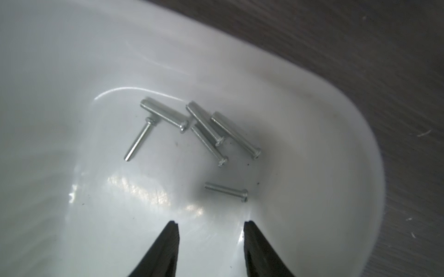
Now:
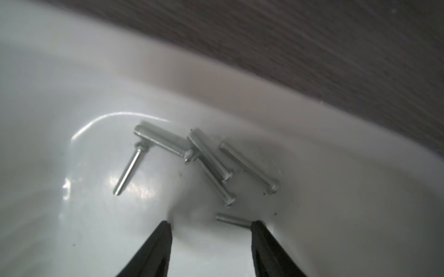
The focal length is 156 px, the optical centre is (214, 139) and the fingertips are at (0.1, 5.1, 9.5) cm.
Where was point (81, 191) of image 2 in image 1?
[95, 156]
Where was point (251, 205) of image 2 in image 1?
[238, 174]
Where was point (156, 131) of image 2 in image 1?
[158, 105]
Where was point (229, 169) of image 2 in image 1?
[221, 135]
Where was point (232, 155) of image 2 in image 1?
[223, 126]
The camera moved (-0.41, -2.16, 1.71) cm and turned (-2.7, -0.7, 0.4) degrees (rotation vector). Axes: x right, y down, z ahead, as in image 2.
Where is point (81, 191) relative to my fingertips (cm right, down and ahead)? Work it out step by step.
In image 1: (95, 156)
Lens distortion: small
With the camera's turn undone = (95, 156) rotated by (2.7, 0.7, -0.4) degrees = (99, 149)
Parallax in y = 149 − 191 = -42 px
Pixels from centre = 149 − 139 = 10 px
Depth = (focal length × move down − pixels from centre × move ahead) / parallax = (156 × (-2.16) − 10 × 1.71) / (-42) = (-336.96 − 17.1) / (-42) = -354.06 / (-42) = 8.4 cm
Right of the camera ≈ -7.2 cm
Down from the camera ≈ 2.6 cm
From the fingertips = (right, down, depth) − fingertips = (-7.2, 2.6, 8.4) − (0.1, 5.1, 9.5) = (-7.3, -2.5, -1.1) cm
Between the fingers? no
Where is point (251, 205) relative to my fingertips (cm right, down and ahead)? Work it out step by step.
In image 1: (238, 174)
Lens distortion: small
With the camera's turn undone = (238, 174) rotated by (2.7, 0.7, -0.4) degrees = (240, 166)
Parallax in y = 166 − 205 = -39 px
Pixels from centre = 166 − 139 = 27 px
Depth = (focal length × move down − pixels from centre × move ahead) / parallax = (156 × (-2.16) − 27 × 1.71) / (-39) = (-336.96 − 46.17) / (-39) = -383.13 / (-39) = 9.8 cm
Right of the camera ≈ 2.3 cm
Down from the camera ≈ 3.9 cm
From the fingertips = (right, down, depth) − fingertips = (2.3, 3.9, 9.8) − (0.1, 5.1, 9.5) = (2.2, -1.2, 0.3) cm
Between the fingers? maybe
